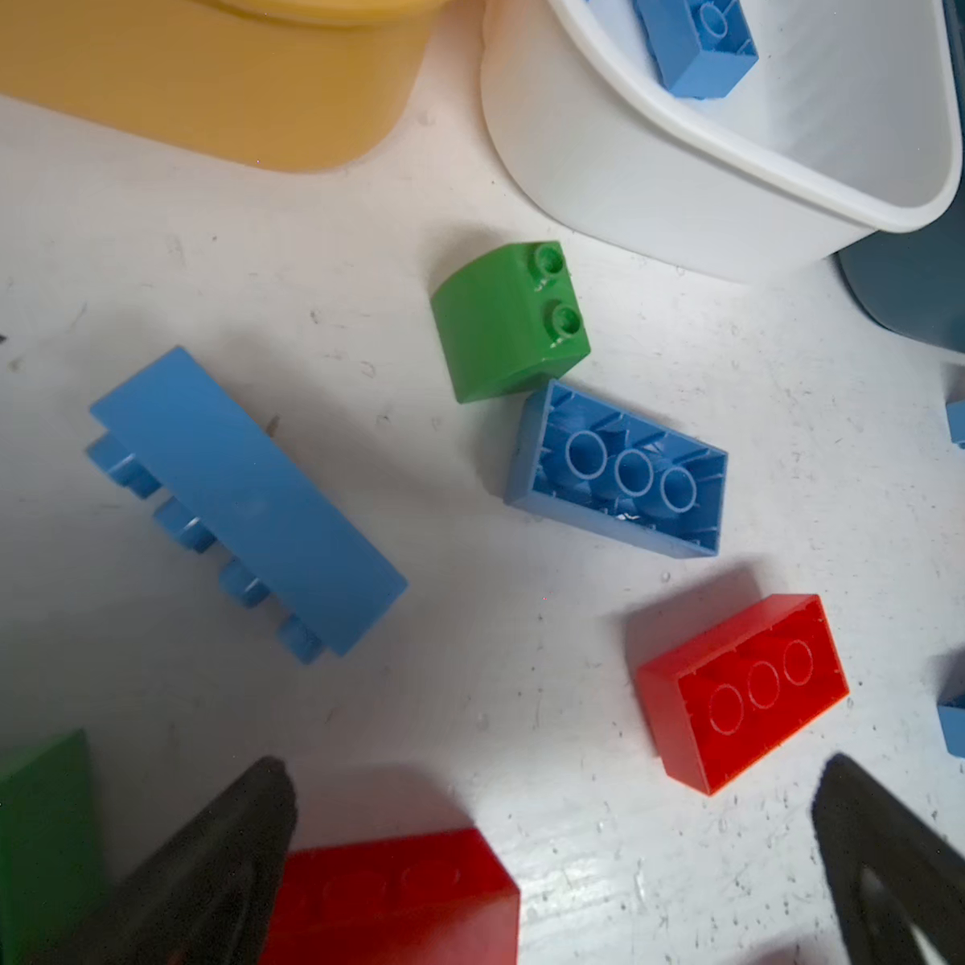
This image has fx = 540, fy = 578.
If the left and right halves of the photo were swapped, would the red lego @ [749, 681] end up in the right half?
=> no
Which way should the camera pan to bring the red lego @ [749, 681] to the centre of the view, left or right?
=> right
